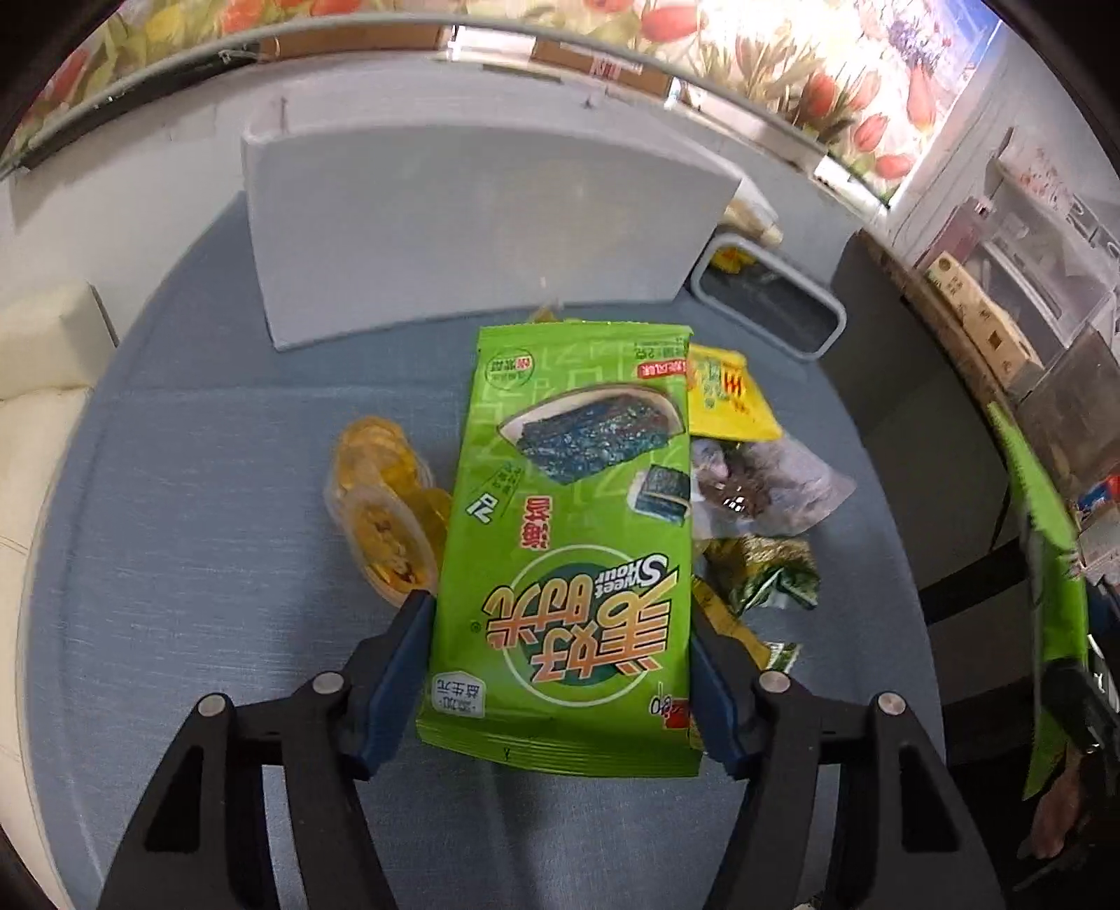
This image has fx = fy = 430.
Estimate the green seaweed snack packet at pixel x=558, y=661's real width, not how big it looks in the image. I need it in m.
0.065 m
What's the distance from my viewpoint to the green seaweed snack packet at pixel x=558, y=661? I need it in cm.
9.7 cm
